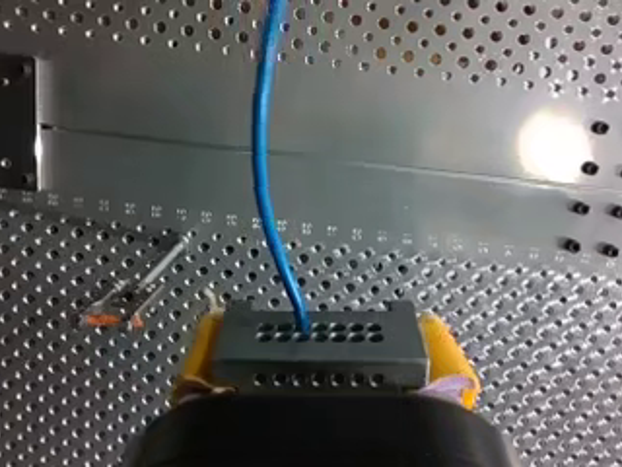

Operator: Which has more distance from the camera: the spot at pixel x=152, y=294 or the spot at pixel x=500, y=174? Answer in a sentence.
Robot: Of the spot at pixel x=500, y=174 and the spot at pixel x=152, y=294, the one sitting further away is the spot at pixel x=500, y=174.
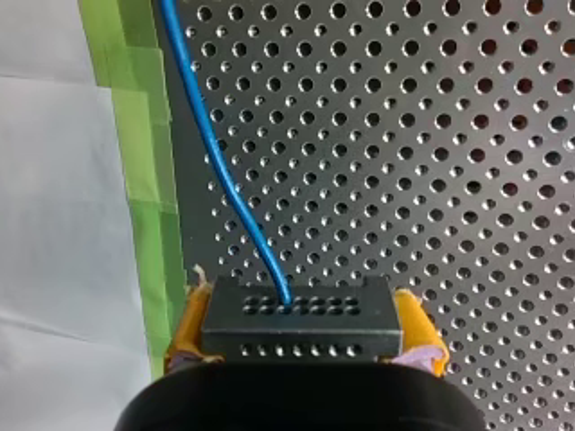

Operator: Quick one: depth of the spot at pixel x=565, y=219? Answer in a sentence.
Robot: Along the camera's viewing axis, the spot at pixel x=565, y=219 is 317 mm out.
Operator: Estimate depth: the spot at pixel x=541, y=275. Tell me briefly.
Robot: The depth of the spot at pixel x=541, y=275 is 336 mm.
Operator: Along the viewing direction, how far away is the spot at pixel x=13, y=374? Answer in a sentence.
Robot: The z-distance from the camera to the spot at pixel x=13, y=374 is 569 mm.
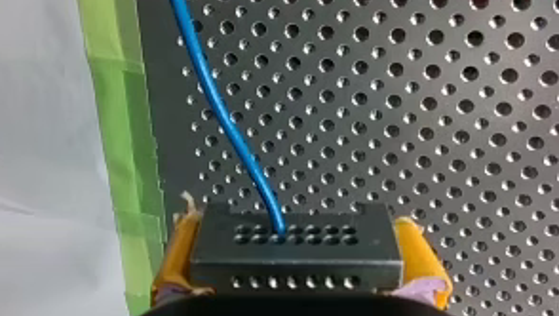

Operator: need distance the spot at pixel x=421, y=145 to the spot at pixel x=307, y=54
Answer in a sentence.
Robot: The spot at pixel x=307, y=54 lies at a distance from the spot at pixel x=421, y=145 of about 89 mm.
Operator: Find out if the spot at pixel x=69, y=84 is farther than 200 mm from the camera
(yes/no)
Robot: yes
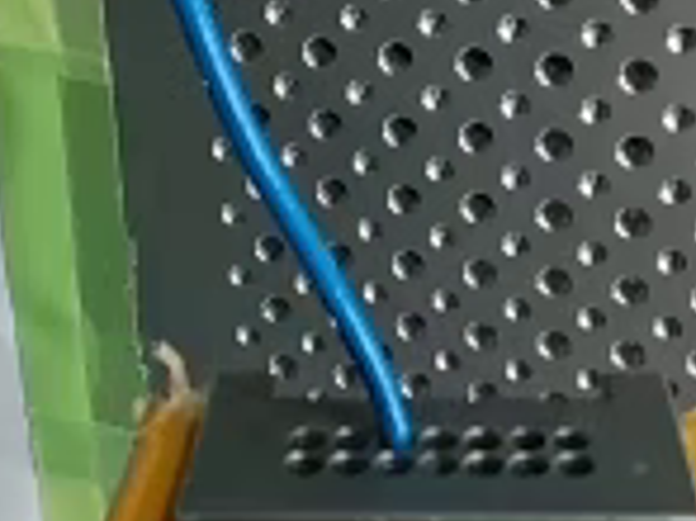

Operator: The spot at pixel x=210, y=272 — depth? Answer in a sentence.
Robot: By my estimate, the spot at pixel x=210, y=272 is 407 mm from the camera.
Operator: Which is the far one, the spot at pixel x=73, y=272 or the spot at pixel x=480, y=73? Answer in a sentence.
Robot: In terms of distance to the camera, between the spot at pixel x=73, y=272 and the spot at pixel x=480, y=73 the larger belongs to the spot at pixel x=73, y=272.
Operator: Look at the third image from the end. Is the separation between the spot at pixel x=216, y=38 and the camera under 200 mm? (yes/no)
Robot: no
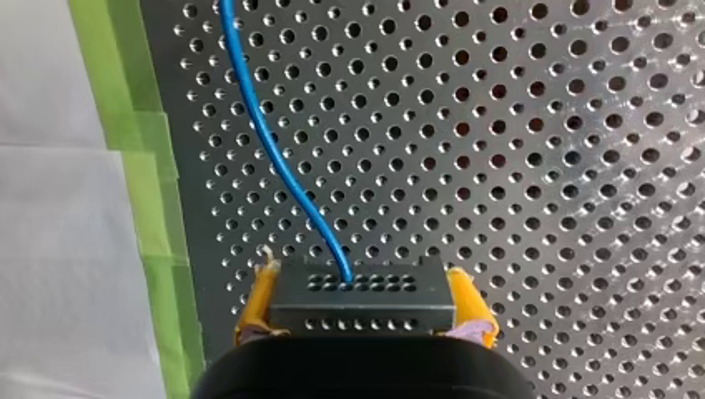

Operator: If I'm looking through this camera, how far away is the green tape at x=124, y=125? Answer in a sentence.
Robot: The z-distance from the camera to the green tape at x=124, y=125 is 344 mm.
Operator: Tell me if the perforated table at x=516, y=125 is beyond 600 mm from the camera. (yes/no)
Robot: no
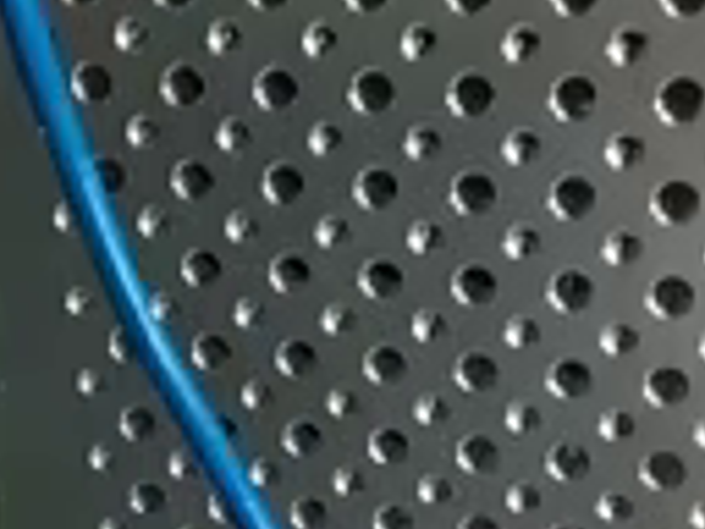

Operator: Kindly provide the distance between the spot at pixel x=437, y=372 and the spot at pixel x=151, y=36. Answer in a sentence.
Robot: From the spot at pixel x=437, y=372 to the spot at pixel x=151, y=36 it is 91 mm.
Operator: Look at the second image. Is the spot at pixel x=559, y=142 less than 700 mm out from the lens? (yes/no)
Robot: yes
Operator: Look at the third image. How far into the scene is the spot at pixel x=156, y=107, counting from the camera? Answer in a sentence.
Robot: Measured from the camera, the spot at pixel x=156, y=107 is 386 mm away.
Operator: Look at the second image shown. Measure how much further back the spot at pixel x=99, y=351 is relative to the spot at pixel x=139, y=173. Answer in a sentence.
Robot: Relative to the spot at pixel x=139, y=173, the spot at pixel x=99, y=351 is further back by 108 mm.
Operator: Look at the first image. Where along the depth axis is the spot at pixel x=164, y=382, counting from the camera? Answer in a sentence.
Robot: The camera sees the spot at pixel x=164, y=382 at a depth of 496 mm.
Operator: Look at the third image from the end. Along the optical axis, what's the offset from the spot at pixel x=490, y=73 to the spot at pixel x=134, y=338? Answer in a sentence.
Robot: The extra depth of the spot at pixel x=134, y=338 over the spot at pixel x=490, y=73 is 83 mm.
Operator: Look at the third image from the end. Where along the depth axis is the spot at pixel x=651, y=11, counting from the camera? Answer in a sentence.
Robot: The z-distance from the camera to the spot at pixel x=651, y=11 is 325 mm.
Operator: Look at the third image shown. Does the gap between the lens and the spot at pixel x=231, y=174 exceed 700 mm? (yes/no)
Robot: no
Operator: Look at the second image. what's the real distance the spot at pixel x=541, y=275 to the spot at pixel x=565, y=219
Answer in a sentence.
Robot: The actual distance between the spot at pixel x=541, y=275 and the spot at pixel x=565, y=219 is close to 40 mm.
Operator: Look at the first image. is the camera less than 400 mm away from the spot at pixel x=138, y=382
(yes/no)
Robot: no
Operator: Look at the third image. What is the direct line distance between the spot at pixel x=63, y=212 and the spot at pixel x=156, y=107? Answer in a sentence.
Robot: The distance separating the spot at pixel x=63, y=212 and the spot at pixel x=156, y=107 is roughly 152 mm.
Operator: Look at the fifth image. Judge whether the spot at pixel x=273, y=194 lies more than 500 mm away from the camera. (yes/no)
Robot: no
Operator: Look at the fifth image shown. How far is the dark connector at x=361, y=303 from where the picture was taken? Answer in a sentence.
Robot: The dark connector at x=361, y=303 appears at a camera distance of 106 mm.
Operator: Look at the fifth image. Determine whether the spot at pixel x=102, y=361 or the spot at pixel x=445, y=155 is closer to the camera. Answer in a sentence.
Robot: Looking at the spot at pixel x=102, y=361 and the spot at pixel x=445, y=155, the camera sits closer to the spot at pixel x=445, y=155.
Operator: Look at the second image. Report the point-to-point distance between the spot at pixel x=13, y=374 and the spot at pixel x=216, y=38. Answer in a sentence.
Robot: In the real scene, the spot at pixel x=13, y=374 and the spot at pixel x=216, y=38 are separated by 439 mm, point to point.
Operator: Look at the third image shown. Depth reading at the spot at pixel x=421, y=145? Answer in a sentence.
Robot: Measured from the camera, the spot at pixel x=421, y=145 is 347 mm away.
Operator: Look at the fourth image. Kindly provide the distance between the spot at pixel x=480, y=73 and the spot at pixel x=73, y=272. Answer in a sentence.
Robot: The distance from the spot at pixel x=480, y=73 to the spot at pixel x=73, y=272 is 143 mm.
